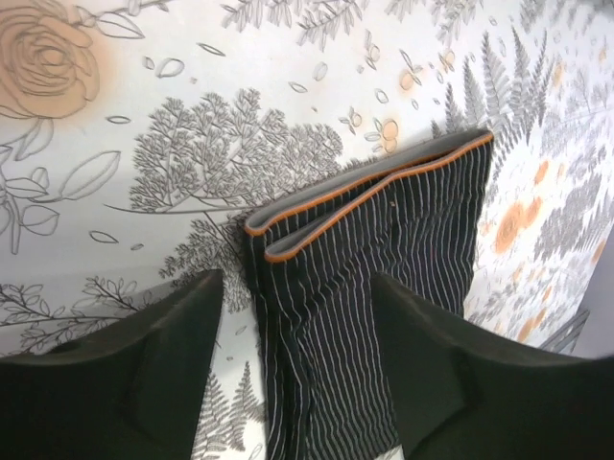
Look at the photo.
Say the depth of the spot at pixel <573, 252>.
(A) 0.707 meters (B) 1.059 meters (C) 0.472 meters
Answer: C
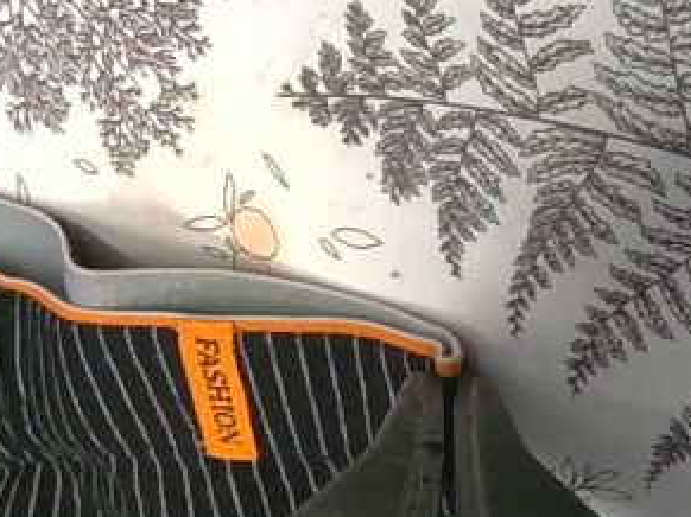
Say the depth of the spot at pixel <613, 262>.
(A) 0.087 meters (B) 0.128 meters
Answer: B
